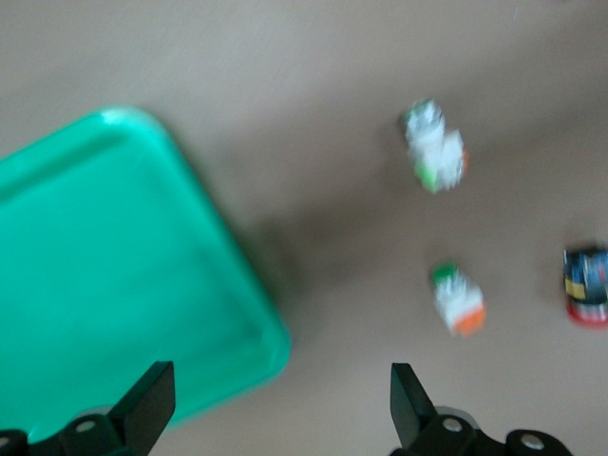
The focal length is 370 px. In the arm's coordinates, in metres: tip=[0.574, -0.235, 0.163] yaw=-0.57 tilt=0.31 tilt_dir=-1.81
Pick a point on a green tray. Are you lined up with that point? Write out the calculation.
Green tray: pixel (125, 275)
Spot straight below the gripper: (274, 231)
Error right in the picture ≈ -0.131 m
Error up in the picture ≈ -0.031 m
Picture right, in the arm's axes = (cos(yaw), sin(yaw)) = (cos(-0.57), sin(-0.57)) = (0.842, -0.540)
Picture up, in the arm's axes = (-sin(yaw), cos(yaw)) = (0.540, 0.842)
Move = error right * picture right + error up * picture up = -0.131 * (0.842, -0.540) + (-0.031) * (0.540, 0.842) = (-0.127, 0.045) m
Target = tip + move = (0.574, -0.235) + (-0.127, 0.045) = (0.447, -0.190) m
Length of the move = sqrt((-0.127)^2 + 0.045^2) = 0.135 m
Lined up (within 0.02 m)? 0.135 >= 0.02, so no
